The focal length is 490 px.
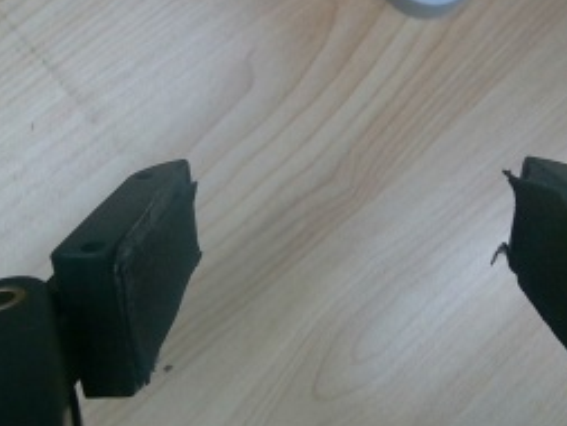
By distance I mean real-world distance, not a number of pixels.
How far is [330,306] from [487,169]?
95 mm

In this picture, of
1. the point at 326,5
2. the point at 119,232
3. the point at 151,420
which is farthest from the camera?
the point at 326,5

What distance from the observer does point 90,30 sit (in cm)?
21.9

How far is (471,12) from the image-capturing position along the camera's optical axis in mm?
226

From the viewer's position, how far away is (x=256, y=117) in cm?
21.6

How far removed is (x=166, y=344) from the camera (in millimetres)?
201

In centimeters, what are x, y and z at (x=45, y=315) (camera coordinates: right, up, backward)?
(-3.3, -1.4, -7.1)

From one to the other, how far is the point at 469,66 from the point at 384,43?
42mm

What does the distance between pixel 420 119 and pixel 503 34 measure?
0.062 meters

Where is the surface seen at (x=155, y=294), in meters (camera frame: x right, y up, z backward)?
(-0.022, -0.014, -0.086)

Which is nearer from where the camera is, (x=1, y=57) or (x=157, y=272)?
(x=157, y=272)

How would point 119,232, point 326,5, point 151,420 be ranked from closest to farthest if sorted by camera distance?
point 119,232
point 151,420
point 326,5

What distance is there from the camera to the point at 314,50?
0.221m

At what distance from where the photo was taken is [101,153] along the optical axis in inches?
8.33

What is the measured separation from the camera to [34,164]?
21.0 cm

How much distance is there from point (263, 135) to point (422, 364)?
0.392ft

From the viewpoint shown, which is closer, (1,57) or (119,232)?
(119,232)

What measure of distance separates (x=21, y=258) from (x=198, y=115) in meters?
0.092

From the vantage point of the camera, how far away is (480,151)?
216 mm

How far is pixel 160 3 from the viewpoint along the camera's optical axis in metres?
0.222

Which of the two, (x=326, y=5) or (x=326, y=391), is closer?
(x=326, y=391)

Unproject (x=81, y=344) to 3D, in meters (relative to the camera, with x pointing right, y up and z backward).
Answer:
(-0.031, -0.020, -0.079)

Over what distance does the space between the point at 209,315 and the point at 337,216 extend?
0.221ft
